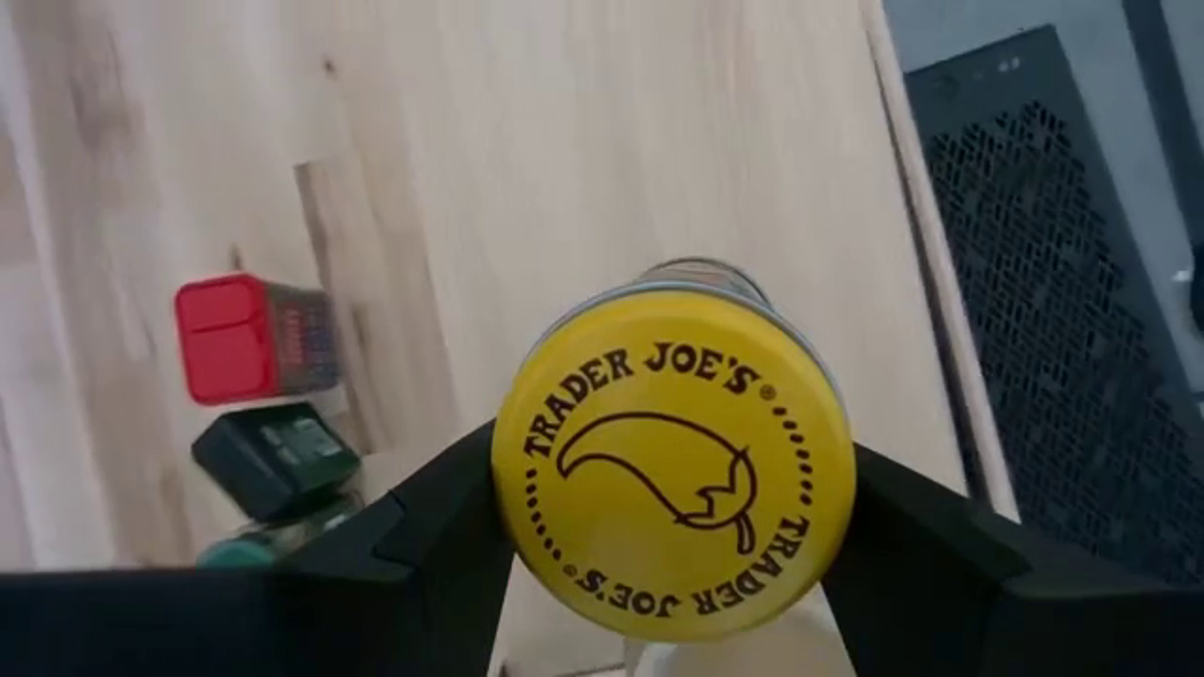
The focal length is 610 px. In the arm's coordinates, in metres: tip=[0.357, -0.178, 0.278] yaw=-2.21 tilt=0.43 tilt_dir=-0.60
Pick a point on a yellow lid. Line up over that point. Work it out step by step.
Yellow lid: at (674, 471)
Going straight down, the gripper lands at: (663, 447)
Offset right in the picture ≈ -0.001 m
Offset up in the picture ≈ 0.000 m
Picture right, in the arm's axes = (cos(yaw), sin(yaw)) = (cos(-2.21), sin(-2.21)) = (-0.597, -0.803)
Picture up, in the arm's axes = (-sin(yaw), cos(yaw)) = (0.803, -0.597)
Move = offset right · picture right + offset up · picture up = -0.001 · (-0.597, -0.803) + 0.000 · (0.803, -0.597) = (0.001, 0.001) m
Goal = tip + move = (0.357, -0.178) + (0.001, 0.001) = (0.358, -0.177) m
Length of the move = √(0.001² + 0.001²) = 0.001 m
Already lined up (within 0.02 m)? 0.001 < 0.02, so yes
